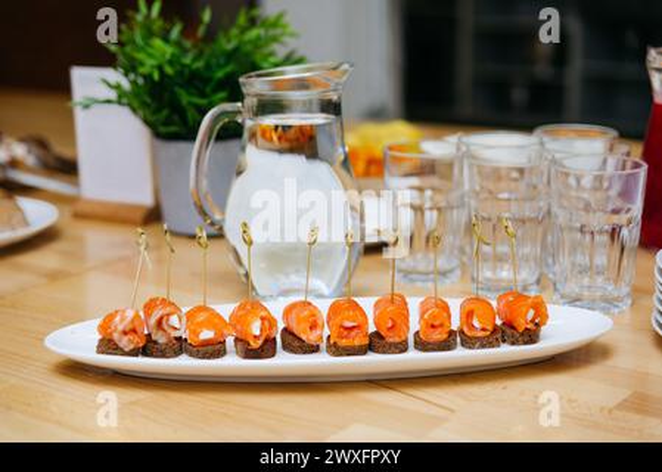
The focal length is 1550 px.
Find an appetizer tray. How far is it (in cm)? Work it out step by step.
Position in the image: (336, 368)
Endpoints: (53, 350), (611, 328)
Size in pixels = √((611 − 53)² + (350 − 328)²) = 558 px
True size ≈ 42.4 cm
Depth = focal length × true size ÷ size in pixels = 1550 × 42.4 ÷ 558 = 117.8 cm
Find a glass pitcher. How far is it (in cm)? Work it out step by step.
Position in the image: (285, 179)
Endpoints: (282, 70), (291, 294)
Size in pixels = √((291 − 282)² + (294 − 70)²) = 224 px
True size ≈ 19.6 cm
Depth = focal length × true size ÷ size in pixels = 1550 × 19.6 ÷ 224 = 135.6 cm
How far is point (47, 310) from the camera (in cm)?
139.0
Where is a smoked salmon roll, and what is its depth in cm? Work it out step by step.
Position in the image: (162, 328)
Endpoints: (161, 297), (164, 356)
Size in pixels = √((164 − 161)² + (356 − 297)²) = 59 px
True size ≈ 4.6 cm
Depth = focal length × true size ÷ size in pixels = 1550 × 4.6 ÷ 59 = 120.8 cm
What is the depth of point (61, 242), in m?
1.647
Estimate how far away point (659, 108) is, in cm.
150.0
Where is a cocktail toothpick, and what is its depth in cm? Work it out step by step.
Position in the image: (478, 250)
Endpoints: (475, 214), (478, 294)
Size in pixels = √((478 − 475)² + (294 − 214)²) = 80 px
True size ≈ 6.3 cm
Depth = focal length × true size ÷ size in pixels = 1550 × 6.3 ÷ 80 = 122.1 cm
